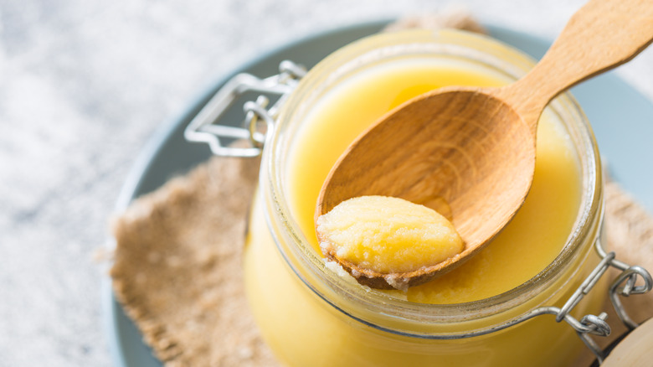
Can you estimate how wide the metal clasp located at 614,293 actually is, in inches? Answer: 0.9
Tell me the distance from the viewpoint to the jar rim. Answer in inches. Answer: 8.3
From this photo, how wide is the yellow ghee located at 511,243, in inches? Answer: 2.9
Measure the butter on spoon located at 387,240 for me, longest side. Answer in inches. Answer: 1.4
What gripper opening do I need for the jar rim, in inches? Answer: 3.3
The jar rim located at 381,301 is how far from the butter on spoon located at 387,240, in inches? Answer: 0.6
